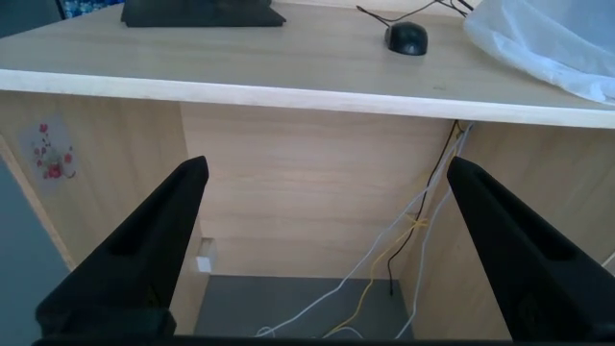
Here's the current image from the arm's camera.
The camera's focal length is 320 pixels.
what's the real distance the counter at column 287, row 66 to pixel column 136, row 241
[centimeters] 23.7
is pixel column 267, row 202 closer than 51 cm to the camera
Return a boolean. false
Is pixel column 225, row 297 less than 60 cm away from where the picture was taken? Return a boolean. false
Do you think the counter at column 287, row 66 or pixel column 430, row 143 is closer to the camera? counter at column 287, row 66
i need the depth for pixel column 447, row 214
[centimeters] 85.9
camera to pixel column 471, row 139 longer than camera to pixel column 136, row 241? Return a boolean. true
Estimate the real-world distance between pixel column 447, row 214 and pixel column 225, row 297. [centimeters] 79.7
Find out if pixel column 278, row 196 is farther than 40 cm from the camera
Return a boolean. true
